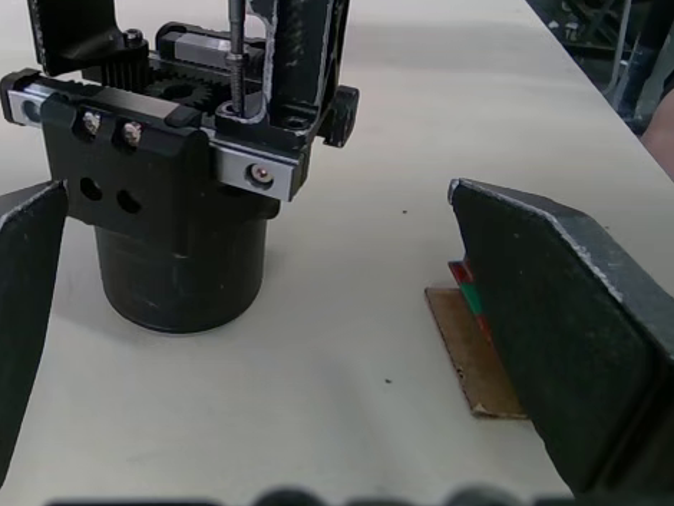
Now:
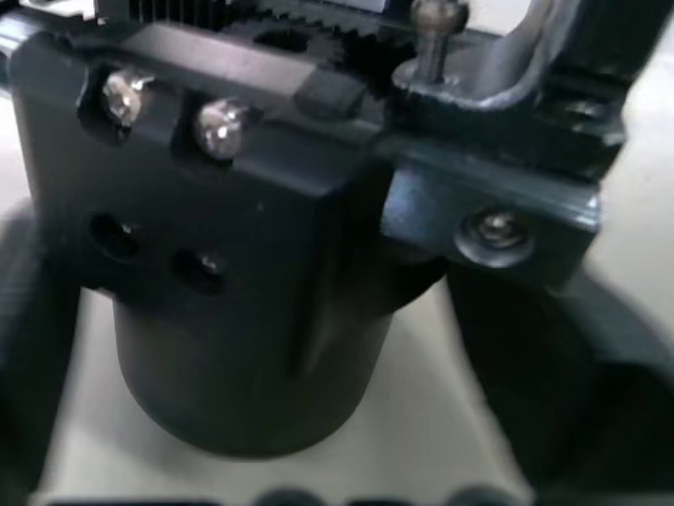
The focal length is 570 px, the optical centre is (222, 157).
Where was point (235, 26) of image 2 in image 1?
[156, 83]
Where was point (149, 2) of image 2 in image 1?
[112, 71]
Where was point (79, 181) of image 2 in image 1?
[74, 163]
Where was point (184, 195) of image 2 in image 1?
[121, 165]
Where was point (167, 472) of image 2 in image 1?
[132, 344]
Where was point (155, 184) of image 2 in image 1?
[108, 161]
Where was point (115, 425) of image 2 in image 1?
[102, 321]
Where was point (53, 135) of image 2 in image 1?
[61, 141]
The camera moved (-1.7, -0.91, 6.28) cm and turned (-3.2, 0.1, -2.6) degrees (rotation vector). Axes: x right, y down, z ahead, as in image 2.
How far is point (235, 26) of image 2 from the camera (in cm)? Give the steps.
Match in image 1: (156, 83)
Lens distortion: small
Corrected for the turn = (156, 83) rotated by (3.2, -0.1, 2.6) degrees = (159, 47)
Parallax in x = 159 - 235 = -76 px
Pixels from centre = 159 - 222 = -63 px
Depth = (focal length · move right - pixels from centre · move ahead) / parallax = (570 · (-1.7) - (-63) · 6.28) / (-76) = (-969 - (-395.64)) / (-76) = -573.36 / (-76) = 7.5 cm
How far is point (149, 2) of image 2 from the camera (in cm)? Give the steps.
Match in image 1: (112, 71)
Lens distortion: small
Corrected for the turn = (112, 71) rotated by (3.2, -0.1, 2.6) degrees = (115, 33)
Parallax in x = 115 - 149 = -34 px
Pixels from centre = 115 - 222 = -107 px
Depth = (focal length · move right - pixels from centre · move ahead) / parallax = (570 · (-1.7) - (-107) · 6.28) / (-34) = (-969 - (-671.96)) / (-34) = -297.04 / (-34) = 8.7 cm
